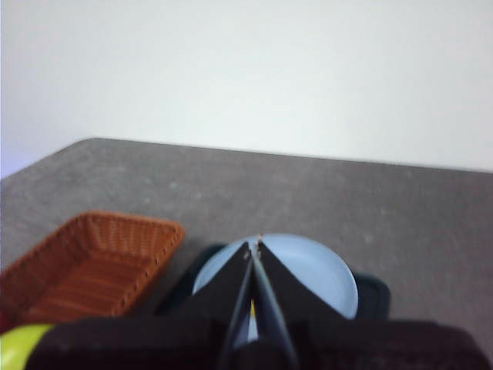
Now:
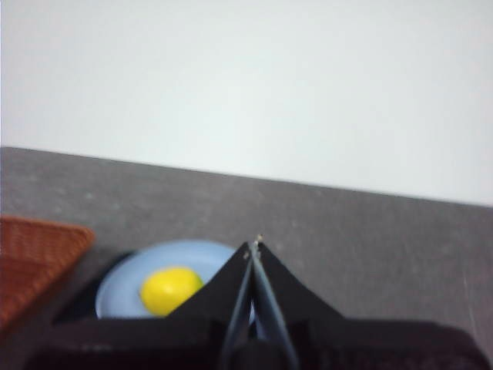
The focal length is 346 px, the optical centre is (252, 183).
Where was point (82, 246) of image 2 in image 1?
[172, 241]
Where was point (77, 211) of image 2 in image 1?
[164, 201]
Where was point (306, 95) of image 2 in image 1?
[392, 65]
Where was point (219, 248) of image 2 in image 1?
[305, 242]
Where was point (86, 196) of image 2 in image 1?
[170, 186]
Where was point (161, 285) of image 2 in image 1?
hidden
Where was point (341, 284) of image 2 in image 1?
[444, 282]
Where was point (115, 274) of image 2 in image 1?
[205, 269]
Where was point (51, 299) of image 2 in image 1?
[149, 293]
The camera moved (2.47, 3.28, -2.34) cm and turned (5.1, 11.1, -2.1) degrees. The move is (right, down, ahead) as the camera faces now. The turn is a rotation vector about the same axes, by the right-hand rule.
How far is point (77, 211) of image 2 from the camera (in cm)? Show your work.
In image 1: (164, 201)
Lens distortion: small
Corrected for the turn = (164, 201) rotated by (-5.1, -11.1, 2.1) degrees = (85, 230)
Disparity in y = 230 - 211 = 19 px
Pixels from centre = 230 - 183 = 47 px
Depth = (focal length × move down - pixels from centre × move ahead) / disparity = (346 × 3.28 - 47 × (-2.34)) / 19 = (1134.88 - (-109.98)) / 19 = 1244.86 / 19 = 65.5 cm
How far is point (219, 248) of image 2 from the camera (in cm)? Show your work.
In image 1: (305, 242)
Lens distortion: small
Corrected for the turn = (305, 242) rotated by (-5.1, -11.1, 2.1) degrees = (235, 274)
Disparity in y = 274 - 248 = 26 px
Pixels from centre = 274 - 183 = 91 px
Depth = (focal length × move down - pixels from centre × move ahead) / disparity = (346 × 3.28 - 91 × (-2.34)) / 26 = (1134.88 - (-212.94)) / 26 = 1347.82 / 26 = 51.8 cm
